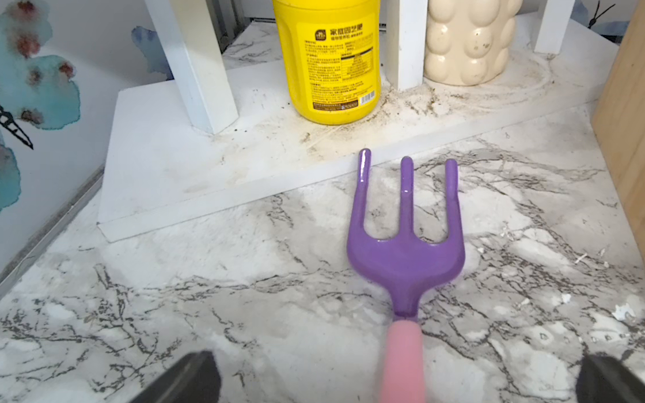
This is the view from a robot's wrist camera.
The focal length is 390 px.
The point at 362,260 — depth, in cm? 22.9 centimetres
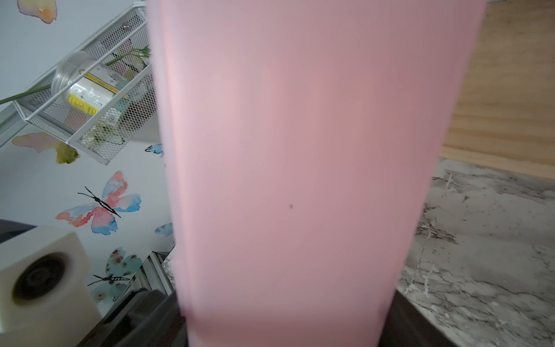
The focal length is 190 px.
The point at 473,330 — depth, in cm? 24.0 centimetres
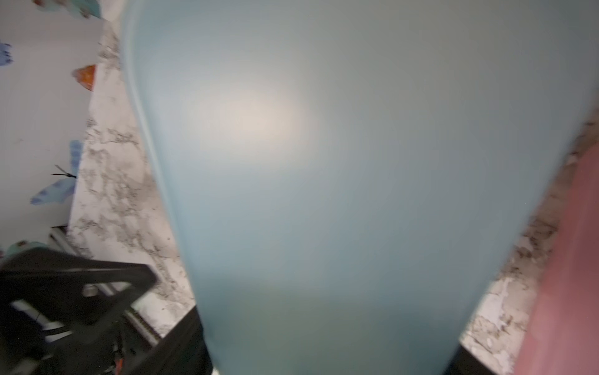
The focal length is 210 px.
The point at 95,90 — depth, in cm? 39.4 centimetres
